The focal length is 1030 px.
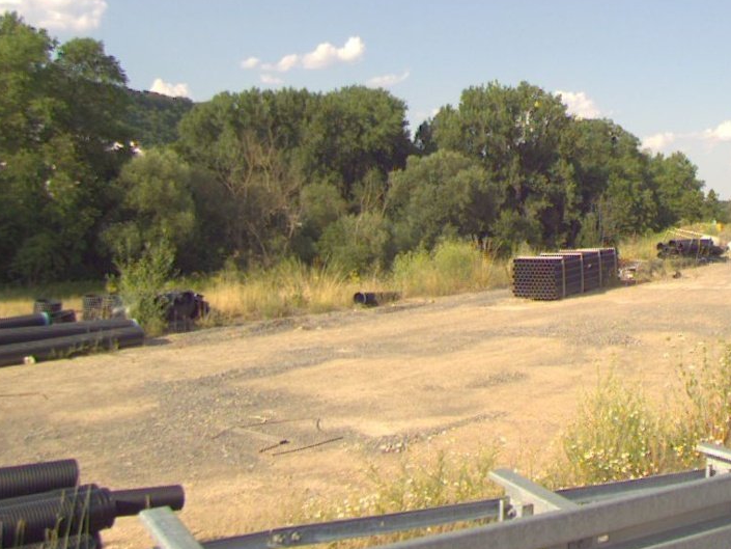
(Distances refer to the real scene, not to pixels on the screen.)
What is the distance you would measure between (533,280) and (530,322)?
5.78 m

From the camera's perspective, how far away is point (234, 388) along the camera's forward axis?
14579mm

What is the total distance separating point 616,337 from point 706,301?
6.07 metres

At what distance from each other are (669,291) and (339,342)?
11495mm

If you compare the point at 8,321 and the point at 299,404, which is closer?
the point at 299,404

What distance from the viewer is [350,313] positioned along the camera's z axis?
23.3 meters

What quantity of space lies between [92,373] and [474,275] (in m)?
14.9

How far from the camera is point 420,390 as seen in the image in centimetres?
1420

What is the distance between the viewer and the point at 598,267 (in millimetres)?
28844

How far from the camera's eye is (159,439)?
11.8 m

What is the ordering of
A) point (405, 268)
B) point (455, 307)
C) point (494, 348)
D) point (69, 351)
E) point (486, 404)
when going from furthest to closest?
point (405, 268) → point (455, 307) → point (69, 351) → point (494, 348) → point (486, 404)

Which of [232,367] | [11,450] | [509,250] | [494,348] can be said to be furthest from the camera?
[509,250]

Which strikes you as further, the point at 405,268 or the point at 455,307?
the point at 405,268

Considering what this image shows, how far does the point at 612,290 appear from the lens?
91.6 feet

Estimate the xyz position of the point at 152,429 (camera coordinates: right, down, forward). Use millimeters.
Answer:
(-2423, 1721, 12438)

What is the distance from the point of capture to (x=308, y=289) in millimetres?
26217

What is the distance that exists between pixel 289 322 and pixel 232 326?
1211 mm

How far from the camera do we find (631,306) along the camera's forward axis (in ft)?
73.5

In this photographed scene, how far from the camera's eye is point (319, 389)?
1444 cm

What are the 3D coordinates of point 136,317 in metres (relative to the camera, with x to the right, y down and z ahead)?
(-4.40, 0.79, 20.95)

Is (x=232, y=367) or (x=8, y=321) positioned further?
(x=8, y=321)

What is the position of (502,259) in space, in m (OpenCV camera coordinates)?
(4.36, -0.42, 32.21)

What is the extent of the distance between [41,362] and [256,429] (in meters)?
7.51
